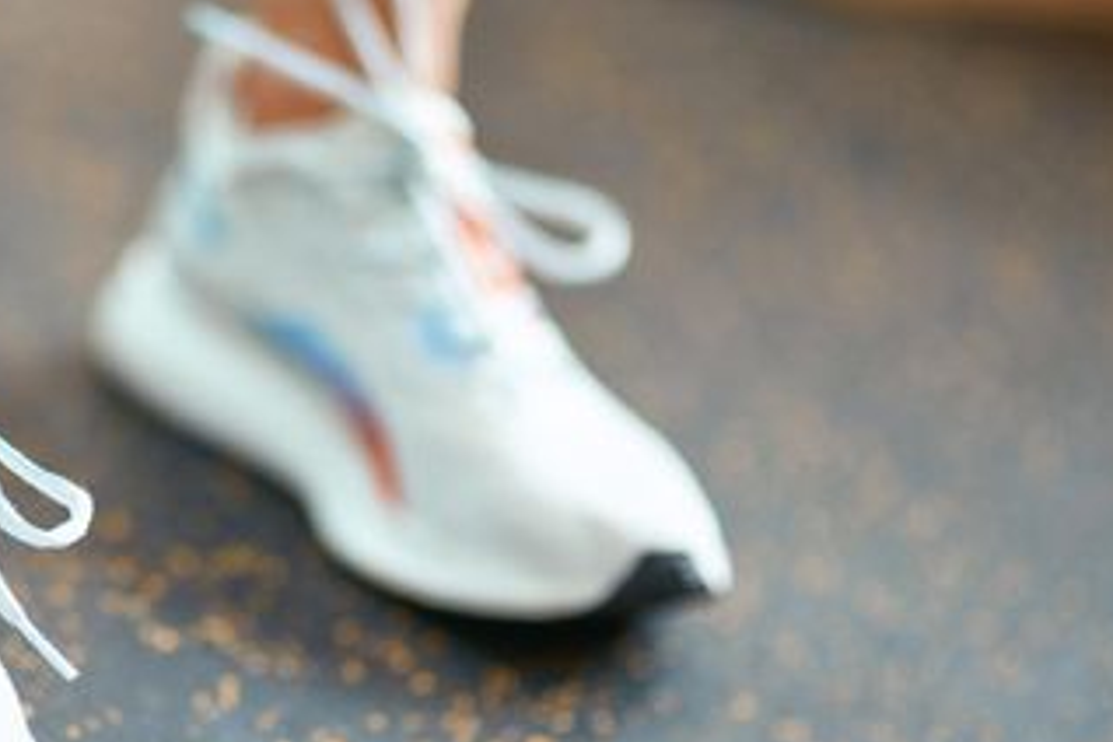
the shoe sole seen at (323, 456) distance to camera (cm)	127.1
